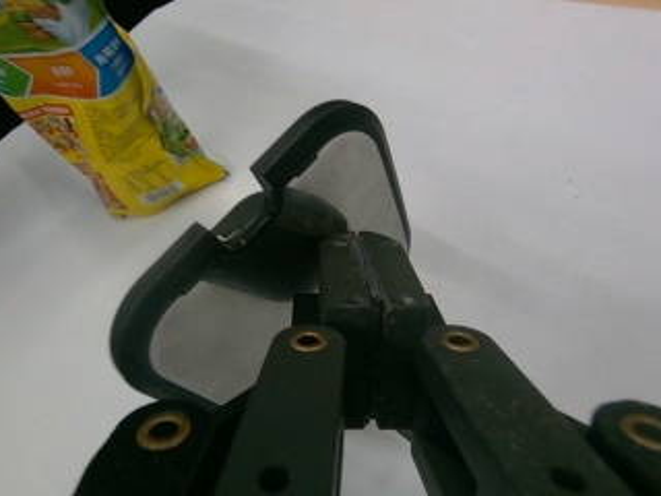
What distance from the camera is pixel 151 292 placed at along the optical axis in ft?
0.298

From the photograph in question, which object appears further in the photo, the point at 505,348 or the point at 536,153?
the point at 536,153

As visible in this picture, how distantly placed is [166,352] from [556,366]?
0.560ft

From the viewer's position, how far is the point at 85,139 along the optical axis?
28.3 cm

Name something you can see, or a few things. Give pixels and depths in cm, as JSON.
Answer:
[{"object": "pouch", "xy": [93, 106], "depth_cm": 26.1}, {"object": "lid", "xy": [298, 220], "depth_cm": 11.1}]

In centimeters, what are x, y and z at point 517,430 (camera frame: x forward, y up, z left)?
(5.4, -2.2, -2.2)

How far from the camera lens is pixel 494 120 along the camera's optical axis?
0.282m

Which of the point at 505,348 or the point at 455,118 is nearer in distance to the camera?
the point at 505,348

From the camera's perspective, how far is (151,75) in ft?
0.884

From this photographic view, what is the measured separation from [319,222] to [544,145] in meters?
0.198

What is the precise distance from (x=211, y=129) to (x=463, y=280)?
9.75 inches

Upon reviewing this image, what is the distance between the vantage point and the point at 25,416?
0.904 ft

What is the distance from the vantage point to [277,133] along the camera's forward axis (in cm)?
34.3

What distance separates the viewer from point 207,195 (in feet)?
1.086

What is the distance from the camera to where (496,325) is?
0.707 ft

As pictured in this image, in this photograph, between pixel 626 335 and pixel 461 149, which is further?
pixel 461 149

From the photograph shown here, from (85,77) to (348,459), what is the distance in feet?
0.808

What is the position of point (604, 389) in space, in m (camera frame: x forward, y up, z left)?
(0.187, -0.059, -0.113)
